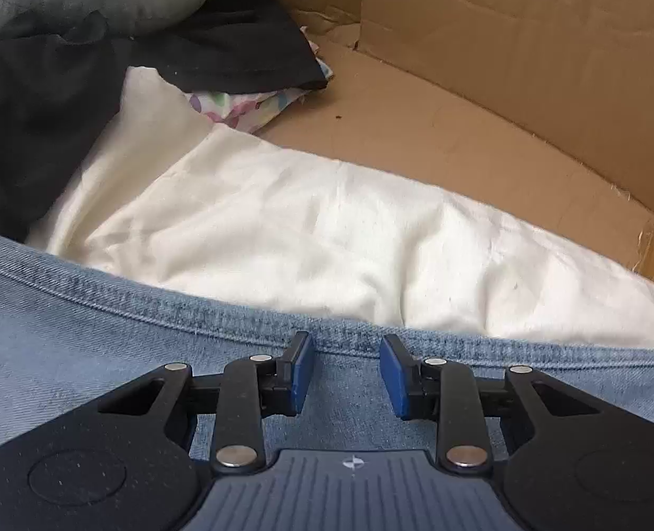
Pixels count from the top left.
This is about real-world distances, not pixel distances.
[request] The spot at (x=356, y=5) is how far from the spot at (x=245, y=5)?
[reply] Just about 103 mm.
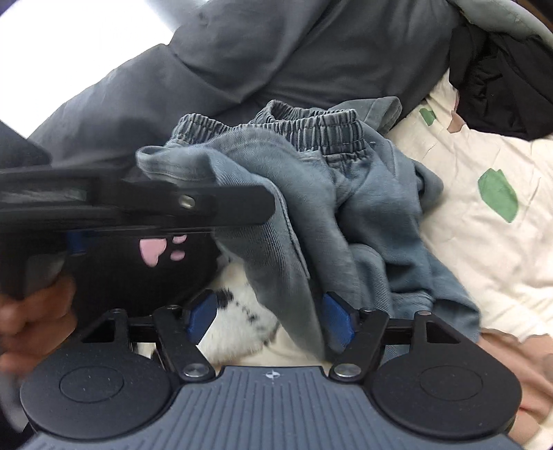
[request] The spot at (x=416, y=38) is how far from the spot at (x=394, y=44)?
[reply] Just about 50 mm.
